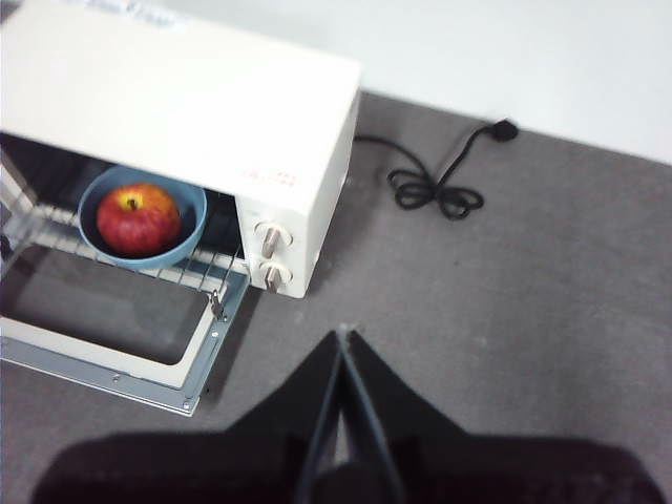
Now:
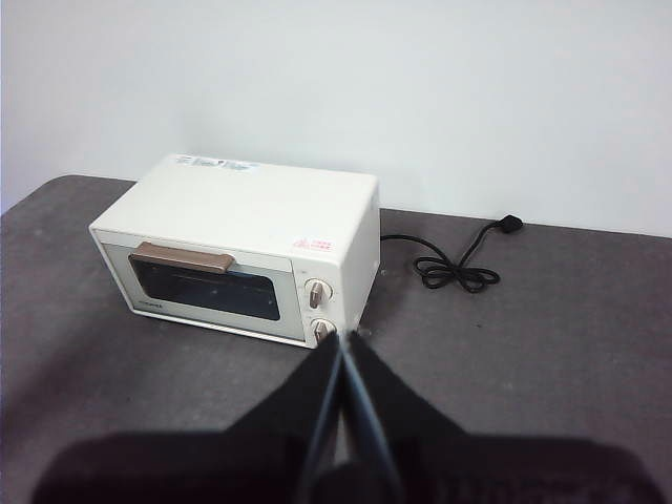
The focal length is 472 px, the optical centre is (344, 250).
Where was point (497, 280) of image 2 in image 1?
[480, 205]
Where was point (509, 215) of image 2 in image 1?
[504, 121]
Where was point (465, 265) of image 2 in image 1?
[447, 182]
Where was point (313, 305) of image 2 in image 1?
[267, 255]
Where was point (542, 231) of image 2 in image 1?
[536, 143]
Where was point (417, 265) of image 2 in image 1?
[391, 179]
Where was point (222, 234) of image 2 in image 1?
[133, 146]
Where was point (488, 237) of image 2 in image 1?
[476, 146]
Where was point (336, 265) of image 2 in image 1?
[302, 214]
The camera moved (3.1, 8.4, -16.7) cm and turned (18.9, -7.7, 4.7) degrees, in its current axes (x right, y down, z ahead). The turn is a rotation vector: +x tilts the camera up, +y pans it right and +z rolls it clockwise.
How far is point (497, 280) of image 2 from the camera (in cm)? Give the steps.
Match in image 1: (480, 205)
Lens distortion: small
Without the rotation = (480, 205) rotated by (-18.9, 7.7, -4.7) degrees = (558, 350)
Shift in y = 350 − 280 = 70 px
Pixels from centre = 350 − 250 = 100 px
Depth = (focal length × move down − pixels from centre × move ahead) / shift = (472 × 8.4 − 100 × (-16.7)) / 70 = (3964.8 − (-1670)) / 70 = 5634.8 / 70 = 80.5 cm
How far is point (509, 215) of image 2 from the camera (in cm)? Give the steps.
Match in image 1: (504, 121)
Lens distortion: small
Without the rotation = (504, 121) rotated by (-18.9, 7.7, -4.7) degrees = (566, 262)
Shift in x = 566 − 509 = 57 px
Pixels from centre = 566 − 344 = 222 px
Depth = (focal length × move right − pixels from centre × move ahead) / shift = (472 × 3.1 − 222 × (-16.7)) / 57 = (1463.2 − (-3707.4)) / 57 = 5170.6 / 57 = 90.7 cm
